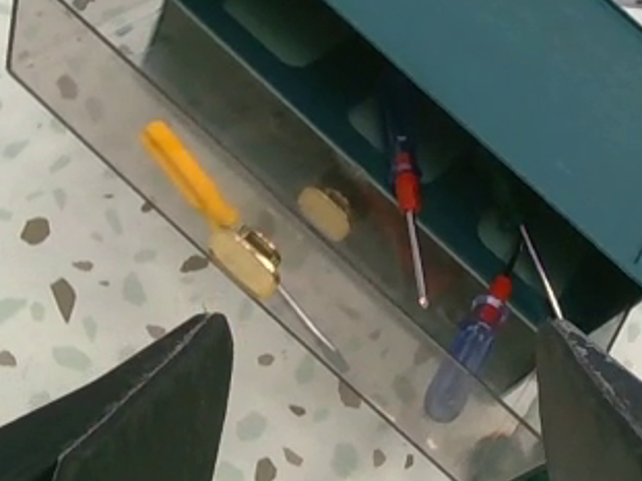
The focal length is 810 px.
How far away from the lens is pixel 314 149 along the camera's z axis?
1.655ft

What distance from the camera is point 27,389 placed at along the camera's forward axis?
0.434 m

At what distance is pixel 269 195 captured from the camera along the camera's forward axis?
36.1 cm

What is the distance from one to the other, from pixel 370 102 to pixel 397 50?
0.084 metres

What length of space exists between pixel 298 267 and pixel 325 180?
0.488 ft

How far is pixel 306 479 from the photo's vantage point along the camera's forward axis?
46.3cm

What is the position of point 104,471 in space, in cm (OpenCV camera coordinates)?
(-2.3, 2.5, 9.3)

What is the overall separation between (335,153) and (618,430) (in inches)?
16.11

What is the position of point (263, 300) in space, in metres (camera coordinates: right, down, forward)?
(-0.027, 0.029, 0.404)

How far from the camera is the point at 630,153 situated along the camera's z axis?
0.475 meters

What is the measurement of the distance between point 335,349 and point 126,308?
0.467ft

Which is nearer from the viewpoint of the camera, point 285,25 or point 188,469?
point 188,469

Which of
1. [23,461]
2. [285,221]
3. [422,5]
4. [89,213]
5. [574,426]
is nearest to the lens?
[23,461]

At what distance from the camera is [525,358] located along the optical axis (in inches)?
19.22

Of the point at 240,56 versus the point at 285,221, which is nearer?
the point at 285,221

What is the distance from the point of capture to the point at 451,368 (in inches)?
13.75

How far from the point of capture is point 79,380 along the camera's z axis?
445 mm

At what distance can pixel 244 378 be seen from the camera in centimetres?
48.1

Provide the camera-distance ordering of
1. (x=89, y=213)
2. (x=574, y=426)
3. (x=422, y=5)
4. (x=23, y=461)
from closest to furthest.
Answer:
(x=23, y=461) → (x=574, y=426) → (x=422, y=5) → (x=89, y=213)

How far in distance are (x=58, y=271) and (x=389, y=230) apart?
0.622 ft

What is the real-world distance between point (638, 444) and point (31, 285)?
1.390 ft

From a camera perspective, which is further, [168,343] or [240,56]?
[240,56]

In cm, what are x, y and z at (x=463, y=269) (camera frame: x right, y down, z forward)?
(8.6, 1.7, 47.7)
